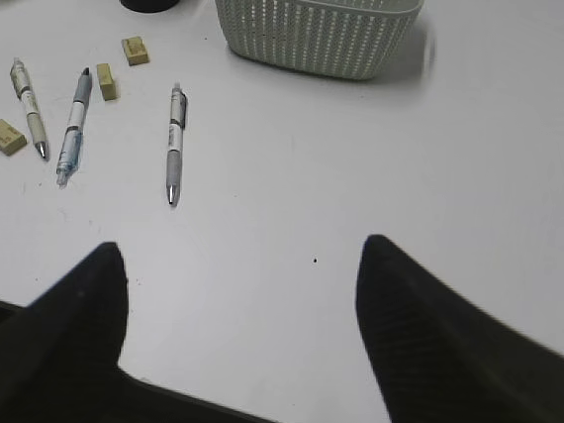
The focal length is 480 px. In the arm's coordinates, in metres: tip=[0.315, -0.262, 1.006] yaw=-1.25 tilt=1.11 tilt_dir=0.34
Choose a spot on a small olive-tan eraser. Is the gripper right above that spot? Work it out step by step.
Small olive-tan eraser: pixel (2, 135)
Going straight down, the gripper lands: below the image
Offset right in the image ≈ -0.214 m
Offset up in the image ≈ 0.245 m
Image right, in the arm's axes = (cos(yaw), sin(yaw)) = (cos(-1.25), sin(-1.25)) = (0.315, -0.949)
Image up, in the arm's axes = (-sin(yaw), cos(yaw)) = (0.949, 0.315)
Move = offset right × image right + offset up × image up = -0.214 × (0.315, -0.949) + 0.245 × (0.949, 0.315) = (0.165, 0.280) m
Target = tip + move = (0.315, -0.262) + (0.165, 0.280) = (0.480, 0.018) m
Distance to move = √(0.165² + 0.280²) = 0.325 m
Lined up (within 0.02 m)? 0.325 ≥ 0.02, so no
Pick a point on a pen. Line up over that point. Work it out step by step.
Pen: pixel (70, 153)
Going straight down, the gripper lands: below the image
Offset right in the image ≈ -0.154 m
Offset up in the image ≈ 0.230 m
Image right, in the arm's axes = (cos(yaw), sin(yaw)) = (cos(-1.25), sin(-1.25)) = (0.315, -0.949)
Image up, in the arm's axes = (-sin(yaw), cos(yaw)) = (0.949, 0.315)
Move = offset right × image right + offset up × image up = -0.154 × (0.315, -0.949) + 0.230 × (0.949, 0.315) = (0.170, 0.219) m
Target = tip + move = (0.315, -0.262) + (0.170, 0.219) = (0.485, -0.043) m
Distance to move = √(0.170² + 0.219²) = 0.277 m
Lined up to begin with (within 0.02 m)? 0.277 ≥ 0.02, so no
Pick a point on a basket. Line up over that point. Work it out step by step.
Basket: pixel (331, 14)
Going straight down, the gripper lands: below the image
Offset right in the image ≈ 0.080 m
Offset up in the image ≈ 0.324 m
Image right, in the arm's axes = (cos(yaw), sin(yaw)) = (cos(-1.25), sin(-1.25)) = (0.315, -0.949)
Image up, in the arm's axes = (-sin(yaw), cos(yaw)) = (0.949, 0.315)
Move = offset right × image right + offset up × image up = 0.080 × (0.315, -0.949) + 0.324 × (0.949, 0.315) = (0.333, 0.026) m
Target = tip + move = (0.315, -0.262) + (0.333, 0.026) = (0.648, -0.236) m
Distance to move = √(0.333² + 0.026²) = 0.334 m
Lined up to begin with (within 0.02 m)? 0.334 ≥ 0.02, so no
